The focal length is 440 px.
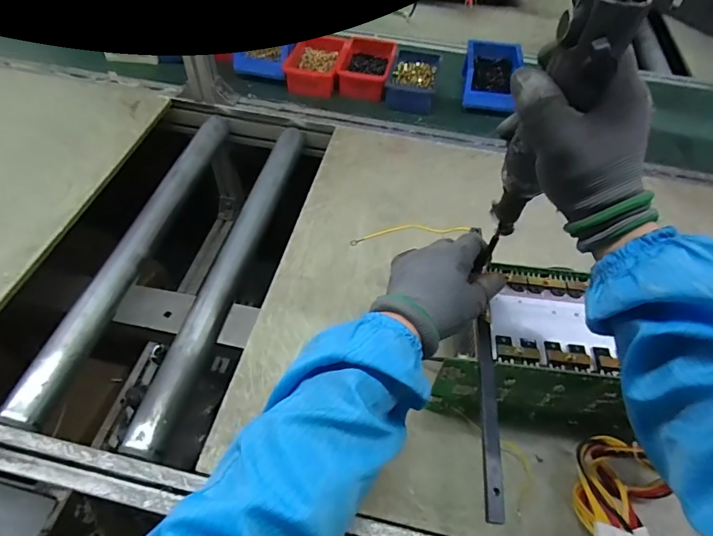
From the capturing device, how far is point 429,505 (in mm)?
441

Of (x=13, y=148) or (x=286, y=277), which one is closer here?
(x=286, y=277)

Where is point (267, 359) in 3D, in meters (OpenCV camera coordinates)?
(-0.106, 0.109, 0.528)

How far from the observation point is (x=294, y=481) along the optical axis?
269 mm

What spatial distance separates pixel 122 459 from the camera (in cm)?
45.1

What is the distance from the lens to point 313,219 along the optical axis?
65.7cm

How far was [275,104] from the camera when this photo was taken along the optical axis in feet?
2.78

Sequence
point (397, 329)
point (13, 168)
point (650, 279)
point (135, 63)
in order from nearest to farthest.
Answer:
point (650, 279), point (397, 329), point (13, 168), point (135, 63)

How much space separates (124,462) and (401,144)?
0.61 m

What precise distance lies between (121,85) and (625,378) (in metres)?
0.93

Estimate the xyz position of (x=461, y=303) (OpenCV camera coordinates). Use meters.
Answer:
(0.089, 0.030, 0.373)

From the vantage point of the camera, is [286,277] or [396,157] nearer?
[286,277]

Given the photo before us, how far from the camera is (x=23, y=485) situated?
0.42 m

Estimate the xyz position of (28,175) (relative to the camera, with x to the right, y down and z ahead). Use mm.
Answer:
(-519, -146, 700)

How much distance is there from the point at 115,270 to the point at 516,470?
55.9cm

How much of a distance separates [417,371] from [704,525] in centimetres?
18.1

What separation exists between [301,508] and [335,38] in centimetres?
88.1

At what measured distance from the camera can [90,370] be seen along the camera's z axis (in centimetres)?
90.5

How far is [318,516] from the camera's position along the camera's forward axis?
0.871ft

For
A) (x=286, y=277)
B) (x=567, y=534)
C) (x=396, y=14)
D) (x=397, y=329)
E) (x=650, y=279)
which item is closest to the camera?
(x=650, y=279)

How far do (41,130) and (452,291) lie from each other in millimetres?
786

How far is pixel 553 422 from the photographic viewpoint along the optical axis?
48.7 centimetres

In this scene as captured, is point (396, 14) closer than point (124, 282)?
No
